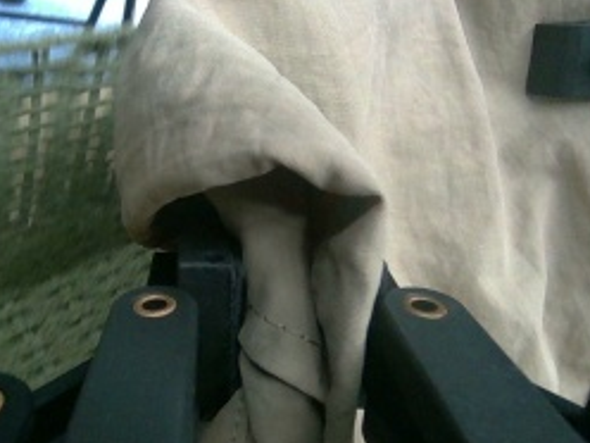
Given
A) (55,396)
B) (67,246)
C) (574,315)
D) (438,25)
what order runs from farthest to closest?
(67,246) → (574,315) → (438,25) → (55,396)

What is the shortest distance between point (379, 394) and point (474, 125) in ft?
0.388

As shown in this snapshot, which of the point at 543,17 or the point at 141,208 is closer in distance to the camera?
the point at 141,208

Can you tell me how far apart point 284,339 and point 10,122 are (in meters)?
0.168

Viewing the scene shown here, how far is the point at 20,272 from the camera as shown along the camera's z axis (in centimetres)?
23.5

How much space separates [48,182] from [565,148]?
215 mm

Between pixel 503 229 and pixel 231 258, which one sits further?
pixel 503 229

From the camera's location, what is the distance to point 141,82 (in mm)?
85

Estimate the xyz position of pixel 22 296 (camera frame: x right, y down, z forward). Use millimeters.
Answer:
(-129, 36, 229)

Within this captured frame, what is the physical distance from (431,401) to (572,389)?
144mm

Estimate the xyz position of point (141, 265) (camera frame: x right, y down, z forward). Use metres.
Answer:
(-0.084, 0.024, 0.272)

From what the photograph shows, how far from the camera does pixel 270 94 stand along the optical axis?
0.259 ft

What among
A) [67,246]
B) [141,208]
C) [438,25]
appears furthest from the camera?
[67,246]

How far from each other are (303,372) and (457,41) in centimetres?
12.7

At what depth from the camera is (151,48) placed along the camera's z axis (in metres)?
0.086

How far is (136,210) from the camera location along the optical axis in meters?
0.086

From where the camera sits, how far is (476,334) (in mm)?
73

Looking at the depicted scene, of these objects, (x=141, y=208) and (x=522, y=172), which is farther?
(x=522, y=172)

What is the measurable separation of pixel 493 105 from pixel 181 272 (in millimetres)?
147

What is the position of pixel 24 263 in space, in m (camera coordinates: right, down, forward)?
(-0.134, 0.021, 0.239)

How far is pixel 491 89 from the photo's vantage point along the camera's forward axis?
0.615ft

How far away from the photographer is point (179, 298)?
2.91 inches

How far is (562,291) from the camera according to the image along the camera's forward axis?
0.189 metres
